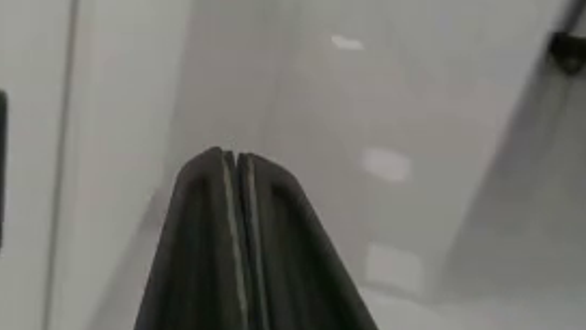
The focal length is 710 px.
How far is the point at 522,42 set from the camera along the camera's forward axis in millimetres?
1137

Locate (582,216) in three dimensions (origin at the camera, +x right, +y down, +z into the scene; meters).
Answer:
(0.730, 0.137, 1.941)

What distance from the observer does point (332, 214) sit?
1.301 metres

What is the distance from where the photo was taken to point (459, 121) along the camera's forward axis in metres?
1.203

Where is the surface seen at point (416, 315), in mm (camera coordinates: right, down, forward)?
(230, 290, 1388)

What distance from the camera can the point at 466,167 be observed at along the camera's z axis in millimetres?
1238

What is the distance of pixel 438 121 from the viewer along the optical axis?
3.958 ft

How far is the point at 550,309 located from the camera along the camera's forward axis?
151.7 centimetres

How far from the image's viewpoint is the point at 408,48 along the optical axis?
1156mm

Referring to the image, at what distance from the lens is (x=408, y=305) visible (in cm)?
140.2

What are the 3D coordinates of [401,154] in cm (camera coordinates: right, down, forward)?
(17.7, -1.6, 123.7)

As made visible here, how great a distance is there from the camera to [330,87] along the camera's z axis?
1.192 m
